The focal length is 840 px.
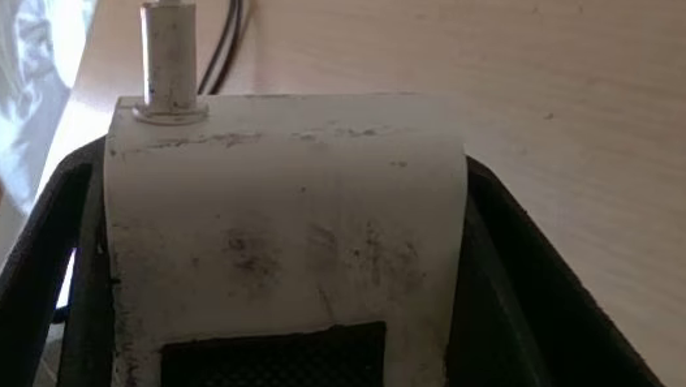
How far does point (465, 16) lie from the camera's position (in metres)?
0.513

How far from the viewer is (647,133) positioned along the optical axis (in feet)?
1.310

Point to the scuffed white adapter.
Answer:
[284,249]

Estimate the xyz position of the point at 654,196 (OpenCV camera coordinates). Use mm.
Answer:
(132, 1, 390)

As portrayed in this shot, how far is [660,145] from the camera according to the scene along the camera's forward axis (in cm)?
39.3

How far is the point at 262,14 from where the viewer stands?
0.719 m

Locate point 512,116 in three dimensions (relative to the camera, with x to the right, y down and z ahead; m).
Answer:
(0.087, -0.041, 0.467)

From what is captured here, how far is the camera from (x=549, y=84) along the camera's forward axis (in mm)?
451

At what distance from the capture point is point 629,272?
38.9cm

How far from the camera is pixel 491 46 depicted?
0.490 m

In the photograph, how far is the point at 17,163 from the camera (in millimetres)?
1631
